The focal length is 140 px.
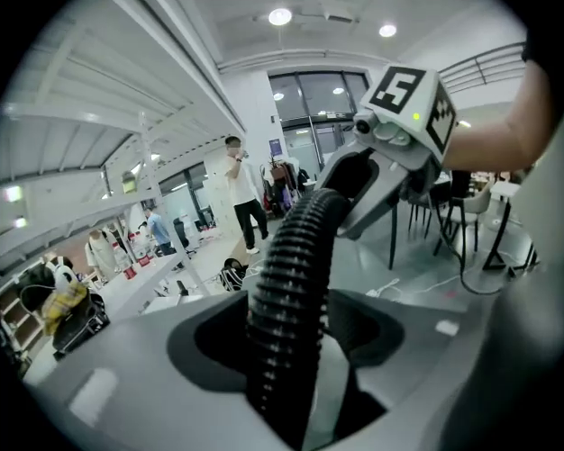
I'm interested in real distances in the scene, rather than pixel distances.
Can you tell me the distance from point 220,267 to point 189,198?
3.212 metres

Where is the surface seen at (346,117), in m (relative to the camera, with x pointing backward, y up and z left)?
(-3.426, 3.538, -2.089)

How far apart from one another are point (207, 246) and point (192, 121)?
3387mm

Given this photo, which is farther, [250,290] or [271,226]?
[271,226]

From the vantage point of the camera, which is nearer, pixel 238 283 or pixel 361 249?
pixel 361 249

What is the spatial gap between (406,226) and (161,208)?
276.7 cm

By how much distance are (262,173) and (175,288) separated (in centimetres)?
337.4

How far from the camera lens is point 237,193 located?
2194 mm

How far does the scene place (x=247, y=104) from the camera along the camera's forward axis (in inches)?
123.61

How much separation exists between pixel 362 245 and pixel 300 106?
448.2cm

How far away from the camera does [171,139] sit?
2272 millimetres

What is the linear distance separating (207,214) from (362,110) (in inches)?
213.30

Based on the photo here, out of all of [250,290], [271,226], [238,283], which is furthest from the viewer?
[271,226]

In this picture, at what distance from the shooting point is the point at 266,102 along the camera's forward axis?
3.144 m

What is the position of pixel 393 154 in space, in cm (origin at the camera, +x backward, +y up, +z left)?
(-9.9, 6.9, -10.8)

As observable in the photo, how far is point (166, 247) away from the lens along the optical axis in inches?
134.20

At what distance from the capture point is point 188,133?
2.418 meters

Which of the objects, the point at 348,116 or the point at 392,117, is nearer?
the point at 392,117

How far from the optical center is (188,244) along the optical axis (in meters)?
3.641

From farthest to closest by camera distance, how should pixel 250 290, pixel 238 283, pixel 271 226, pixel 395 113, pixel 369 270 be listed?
pixel 271 226
pixel 238 283
pixel 250 290
pixel 369 270
pixel 395 113

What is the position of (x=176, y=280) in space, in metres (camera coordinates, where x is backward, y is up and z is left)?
(-2.432, -1.208, 2.300)

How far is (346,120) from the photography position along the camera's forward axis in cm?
350.3

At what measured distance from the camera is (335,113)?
3409 millimetres
